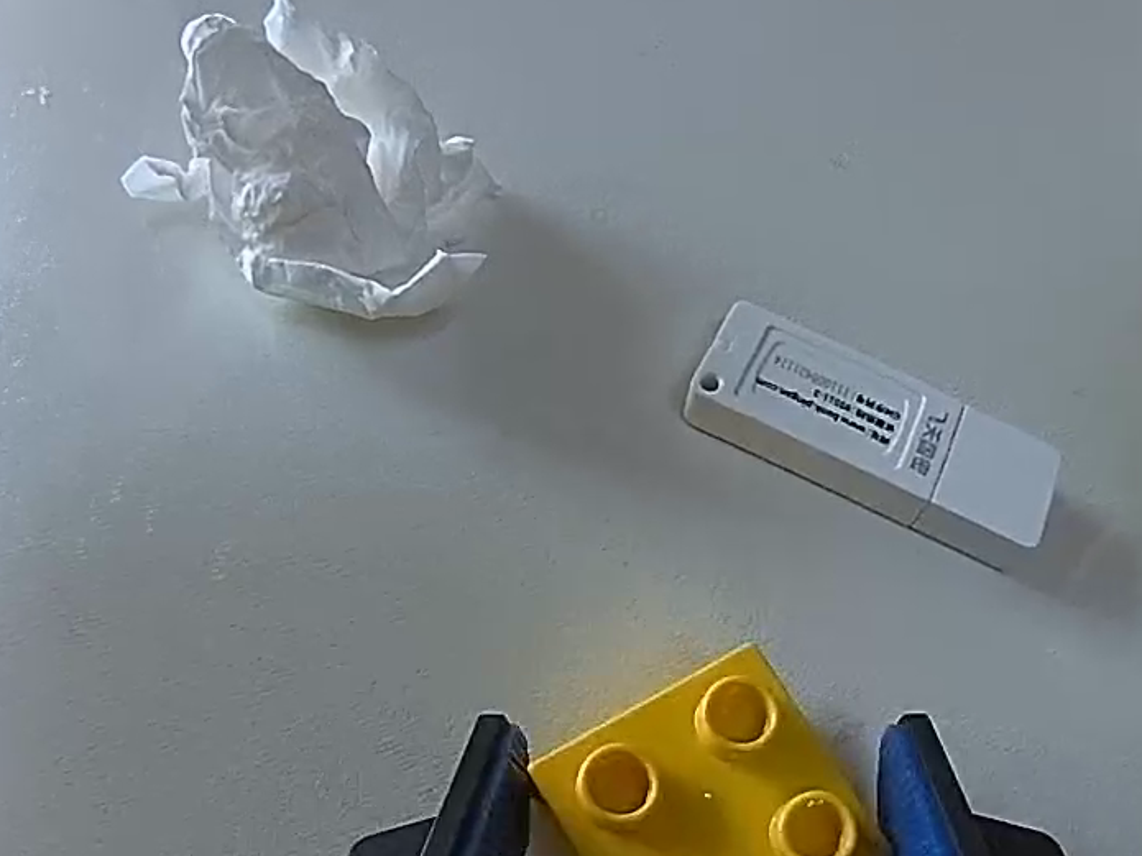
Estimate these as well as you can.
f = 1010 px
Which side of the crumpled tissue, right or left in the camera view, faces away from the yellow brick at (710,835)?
left
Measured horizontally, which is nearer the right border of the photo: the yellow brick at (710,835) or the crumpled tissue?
the yellow brick
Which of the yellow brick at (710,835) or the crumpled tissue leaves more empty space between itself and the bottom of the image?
the crumpled tissue
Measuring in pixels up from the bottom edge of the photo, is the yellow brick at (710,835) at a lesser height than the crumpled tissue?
yes
